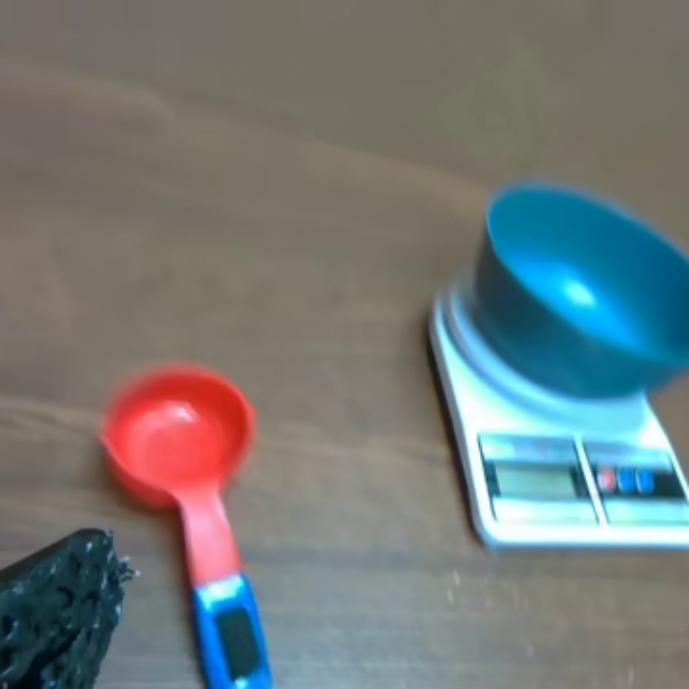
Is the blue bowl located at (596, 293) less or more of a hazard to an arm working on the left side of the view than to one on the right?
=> Less
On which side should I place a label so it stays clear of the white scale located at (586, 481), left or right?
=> Left
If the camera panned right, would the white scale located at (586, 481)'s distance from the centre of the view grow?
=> No
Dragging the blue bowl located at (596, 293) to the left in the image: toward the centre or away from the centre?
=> Toward the centre
